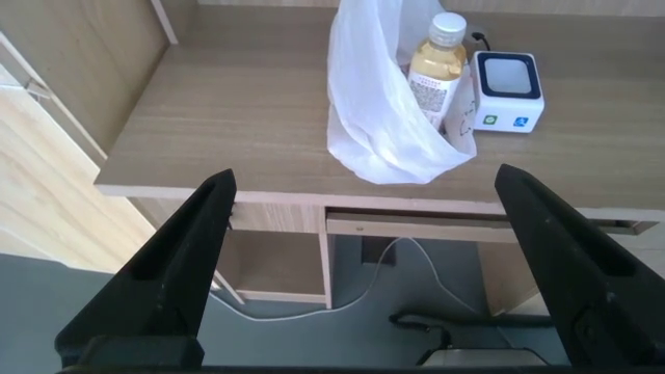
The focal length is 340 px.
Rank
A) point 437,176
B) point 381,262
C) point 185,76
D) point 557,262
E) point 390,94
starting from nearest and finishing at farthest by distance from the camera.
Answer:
point 557,262, point 390,94, point 437,176, point 185,76, point 381,262

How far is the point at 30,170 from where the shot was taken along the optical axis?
0.571m

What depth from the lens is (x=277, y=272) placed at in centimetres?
98.1

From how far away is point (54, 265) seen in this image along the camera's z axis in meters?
1.151

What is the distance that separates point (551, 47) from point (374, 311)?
79.2cm

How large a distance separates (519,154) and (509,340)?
0.734m

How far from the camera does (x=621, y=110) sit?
0.533 metres

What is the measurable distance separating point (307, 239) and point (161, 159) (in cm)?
61.7

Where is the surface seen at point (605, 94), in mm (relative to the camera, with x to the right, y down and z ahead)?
(451, -164, 555)

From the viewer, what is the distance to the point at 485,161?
0.476 m

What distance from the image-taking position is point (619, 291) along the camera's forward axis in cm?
7.5

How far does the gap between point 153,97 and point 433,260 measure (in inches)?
36.32

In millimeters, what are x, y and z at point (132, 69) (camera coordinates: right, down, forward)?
(-324, -206, 561)

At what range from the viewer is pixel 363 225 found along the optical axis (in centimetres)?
54.9

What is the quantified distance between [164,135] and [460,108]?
0.419 m

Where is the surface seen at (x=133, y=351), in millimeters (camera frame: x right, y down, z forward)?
(-37, 30, 65)

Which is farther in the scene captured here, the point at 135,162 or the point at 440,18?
the point at 135,162

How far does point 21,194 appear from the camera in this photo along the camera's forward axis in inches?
25.89

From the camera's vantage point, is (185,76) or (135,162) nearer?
(135,162)

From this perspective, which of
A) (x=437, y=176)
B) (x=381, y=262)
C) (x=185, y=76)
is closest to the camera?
(x=437, y=176)

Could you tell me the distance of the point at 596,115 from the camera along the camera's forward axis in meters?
0.527

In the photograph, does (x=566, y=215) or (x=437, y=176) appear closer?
(x=566, y=215)

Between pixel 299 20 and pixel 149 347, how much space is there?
719 mm
